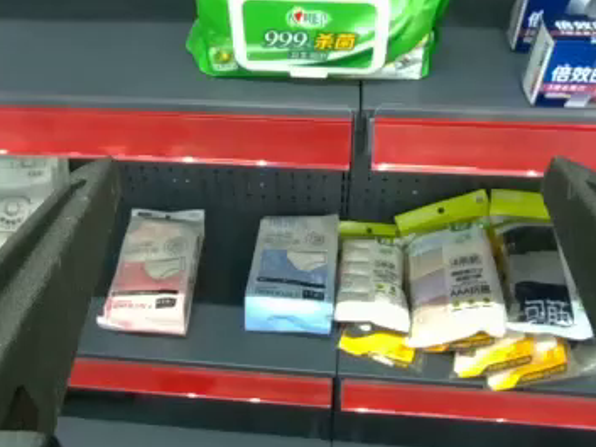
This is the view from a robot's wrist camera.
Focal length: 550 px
Is pixel 319,307 nearer to the point the photo was taken from than pixel 392,14?
no

Is pixel 245,371 nearer to the point the photo was taken from than pixel 539,61?
no

Is pixel 541,115 nearer to the point the photo was taken from than pixel 335,269?
yes

How far away does pixel 466,405 sit from the point where this was shot in m? Leave out the unit.
0.722

